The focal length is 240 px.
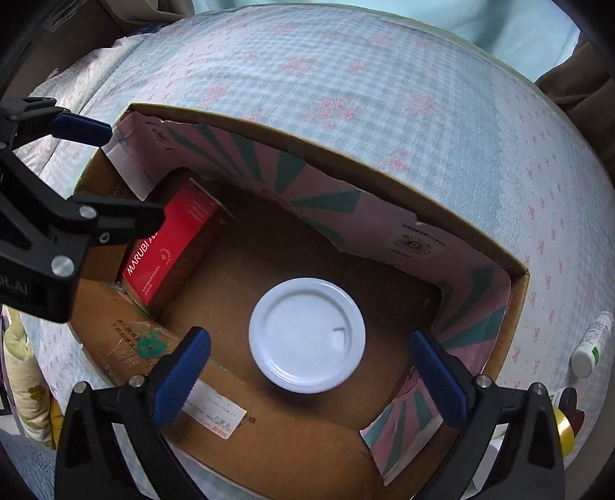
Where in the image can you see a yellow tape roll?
[564, 427]

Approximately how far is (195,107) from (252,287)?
0.26m

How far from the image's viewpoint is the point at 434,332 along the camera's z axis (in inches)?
6.17

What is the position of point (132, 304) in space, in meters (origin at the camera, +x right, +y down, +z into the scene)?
(-0.174, 0.040, 0.185)

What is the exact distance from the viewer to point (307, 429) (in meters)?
0.14

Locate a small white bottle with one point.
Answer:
[591, 344]

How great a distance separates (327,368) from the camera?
12.7 centimetres

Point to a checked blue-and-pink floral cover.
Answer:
(346, 57)

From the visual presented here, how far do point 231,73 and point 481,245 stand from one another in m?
0.36

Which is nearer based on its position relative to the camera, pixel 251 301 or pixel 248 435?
pixel 248 435

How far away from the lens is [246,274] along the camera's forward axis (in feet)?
0.63

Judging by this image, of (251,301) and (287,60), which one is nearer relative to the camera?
(251,301)

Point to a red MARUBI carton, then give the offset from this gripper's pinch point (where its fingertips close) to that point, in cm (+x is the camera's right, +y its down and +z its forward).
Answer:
(169,245), offset (-10.9, -5.1, 3.2)

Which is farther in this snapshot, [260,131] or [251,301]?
[251,301]

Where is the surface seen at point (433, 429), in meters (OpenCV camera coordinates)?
(0.066, 0.087, 0.088)

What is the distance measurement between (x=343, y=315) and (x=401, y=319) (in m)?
0.07

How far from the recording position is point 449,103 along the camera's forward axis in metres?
0.20

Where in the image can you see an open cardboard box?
(346,154)

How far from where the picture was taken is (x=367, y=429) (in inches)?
5.87

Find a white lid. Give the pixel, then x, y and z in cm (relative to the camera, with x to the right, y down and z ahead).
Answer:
(307,335), at (0.0, 4.1, 13.2)

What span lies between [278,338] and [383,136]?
206mm

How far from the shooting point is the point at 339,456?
12.1cm

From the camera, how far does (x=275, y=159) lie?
122 mm
